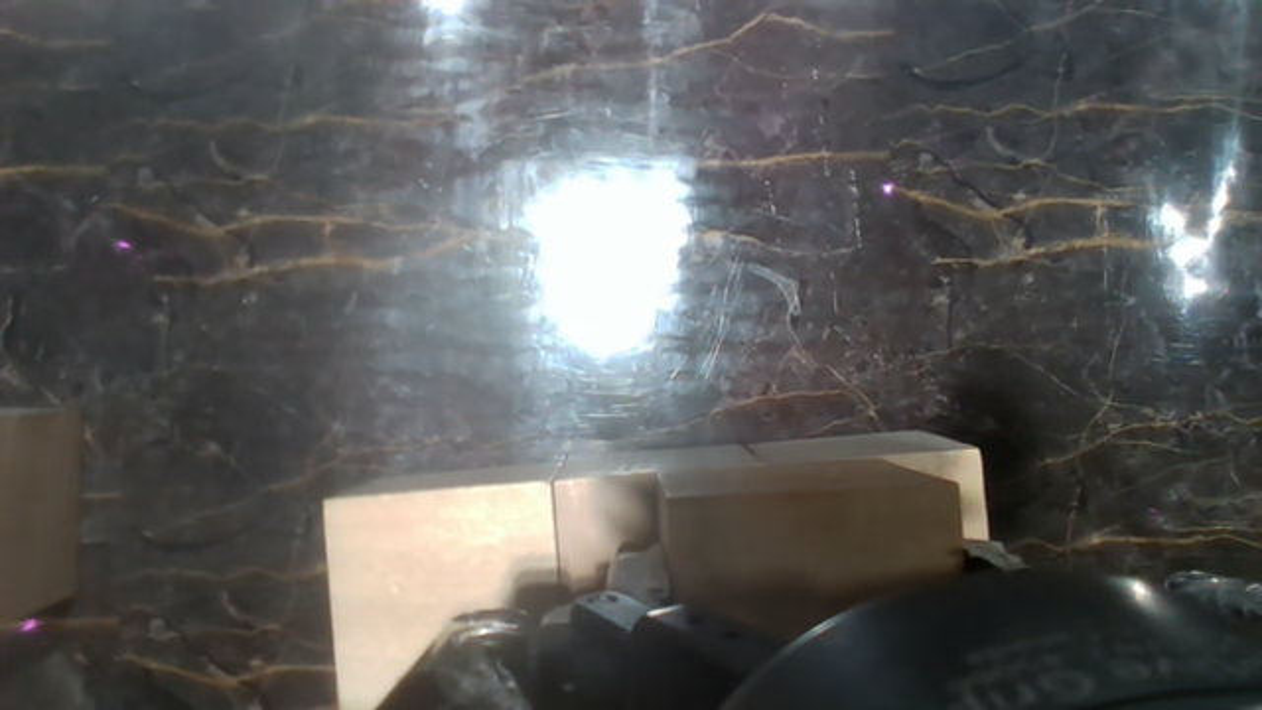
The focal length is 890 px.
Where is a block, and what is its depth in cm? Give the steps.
Location: (42, 432)
Edges: (41, 411), (41, 608)
Apparent size = 608 − 411 = 197 px
True size ≈ 6.1 cm
Distance = focal length × true size ÷ apparent size = 890 × 6.1 ÷ 197 = 27.6 cm
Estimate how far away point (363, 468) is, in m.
0.295
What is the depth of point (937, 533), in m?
0.170
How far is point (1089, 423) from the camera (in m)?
0.303
